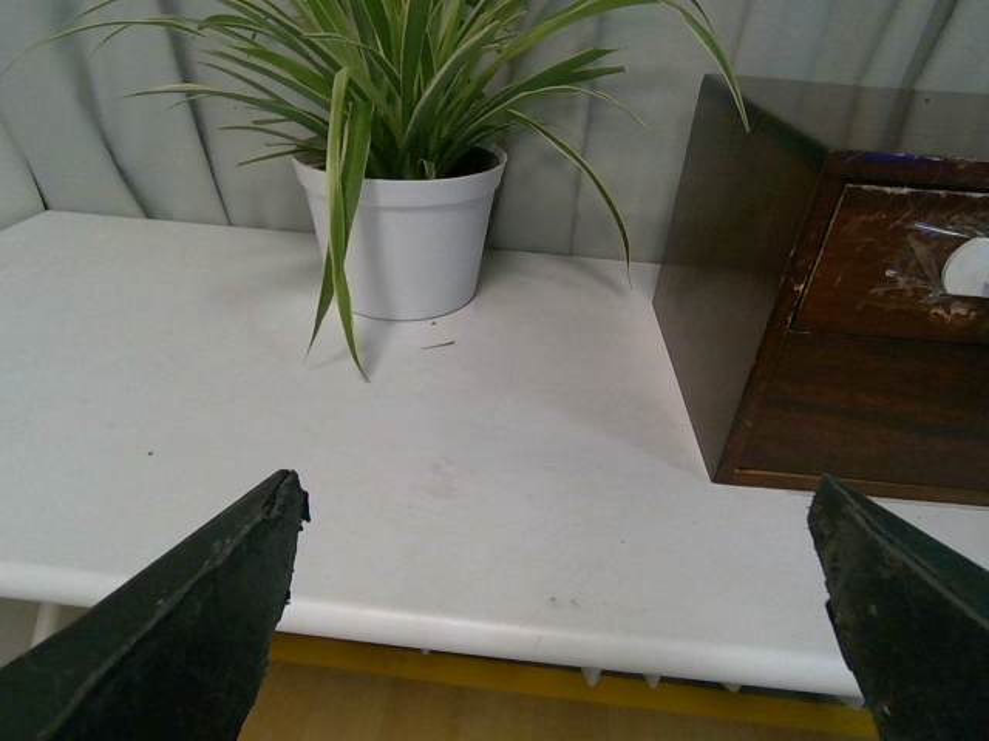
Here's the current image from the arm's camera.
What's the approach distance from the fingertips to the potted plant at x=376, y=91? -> Around 42.6 cm to go.
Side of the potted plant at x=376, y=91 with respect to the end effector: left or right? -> left
